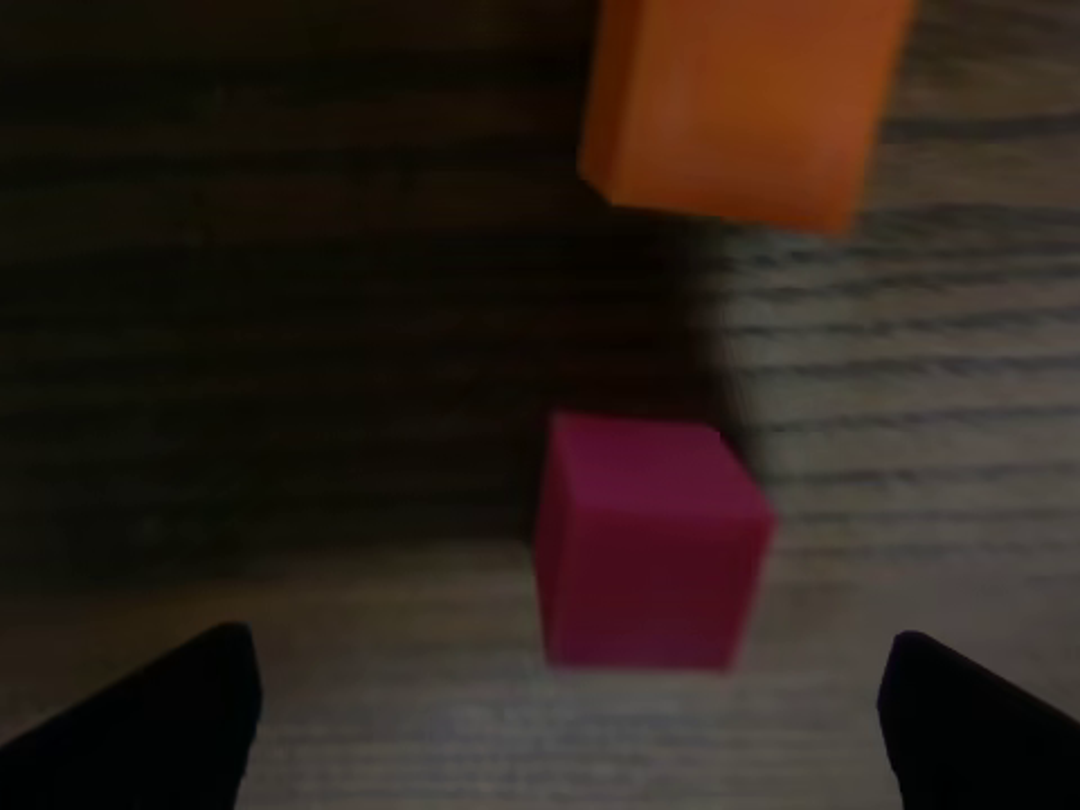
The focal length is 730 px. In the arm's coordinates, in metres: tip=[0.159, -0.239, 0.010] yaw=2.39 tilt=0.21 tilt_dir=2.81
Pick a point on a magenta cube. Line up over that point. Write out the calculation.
Magenta cube: pixel (649, 541)
Where the gripper would land: (561, 676)
Error right in the image ≈ 0.011 m
Error up in the image ≈ 0.021 m
Image right, in the arm's axes = (cos(yaw), sin(yaw)) = (cos(2.39), sin(2.39)) = (-0.731, 0.683)
Image up, in the arm's axes = (-sin(yaw), cos(yaw)) = (-0.683, -0.731)
Move = error right × image right + error up × image up = 0.011 × (-0.731, 0.683) + 0.021 × (-0.683, -0.731) = (-0.022, -0.008) m
Target = tip + move = (0.159, -0.239) + (-0.022, -0.008) = (0.137, -0.247) m
Length of the move = √((-0.022)² + (-0.008)²) = 0.023 m
Lined up before moving (within 0.02 m)? 0.023 ≥ 0.02, so no
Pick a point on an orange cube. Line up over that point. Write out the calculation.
Orange cube: pixel (745, 102)
Where the gripper would land: (561, 676)
Error right in the image ≈ 0.018 m
Error up in the image ≈ 0.070 m
Image right, in the arm's axes = (cos(yaw), sin(yaw)) = (cos(2.39), sin(2.39)) = (-0.731, 0.683)
Image up, in the arm's axes = (-sin(yaw), cos(yaw)) = (-0.683, -0.731)
Move = error right × image right + error up × image up = 0.018 × (-0.731, 0.683) + 0.070 × (-0.683, -0.731) = (-0.061, -0.039) m
Target = tip + move = (0.159, -0.239) + (-0.061, -0.039) = (0.098, -0.278) m
Length of the move = √((-0.061)² + (-0.039)²) = 0.072 m
Lined up before moving (within 0.02 m)? 0.072 ≥ 0.02, so no
